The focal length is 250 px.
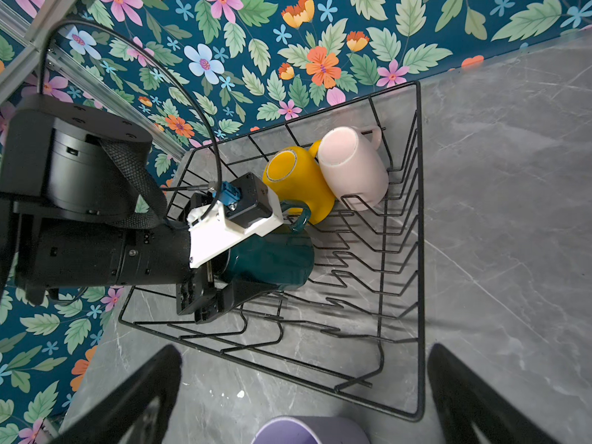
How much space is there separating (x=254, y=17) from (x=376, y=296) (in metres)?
0.494

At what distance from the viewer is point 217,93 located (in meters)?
0.620

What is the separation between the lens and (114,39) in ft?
1.812

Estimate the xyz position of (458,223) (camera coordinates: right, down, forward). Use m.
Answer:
(0.210, 0.002, 0.317)

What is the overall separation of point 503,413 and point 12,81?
2.950 ft

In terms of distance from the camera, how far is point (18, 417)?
58.0 cm

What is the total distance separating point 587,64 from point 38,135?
1.900ft

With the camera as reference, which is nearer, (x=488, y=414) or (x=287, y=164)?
(x=488, y=414)

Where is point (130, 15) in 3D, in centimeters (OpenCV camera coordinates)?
(-33.4, -39.0, 49.6)

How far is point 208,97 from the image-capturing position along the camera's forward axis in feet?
2.099

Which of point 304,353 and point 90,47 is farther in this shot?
point 90,47

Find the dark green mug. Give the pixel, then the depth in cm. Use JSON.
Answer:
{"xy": [266, 261], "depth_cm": 27.6}

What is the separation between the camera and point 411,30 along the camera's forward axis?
40.3 cm

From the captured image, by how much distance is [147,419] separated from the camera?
0.259 feet

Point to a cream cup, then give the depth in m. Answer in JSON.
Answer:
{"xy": [352, 169], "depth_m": 0.293}

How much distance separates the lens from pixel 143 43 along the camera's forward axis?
21.39 inches

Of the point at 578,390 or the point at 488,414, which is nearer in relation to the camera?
the point at 488,414

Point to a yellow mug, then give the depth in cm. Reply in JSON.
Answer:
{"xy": [294, 180], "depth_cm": 33.0}

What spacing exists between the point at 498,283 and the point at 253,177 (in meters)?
0.284

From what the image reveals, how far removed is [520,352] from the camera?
243 mm
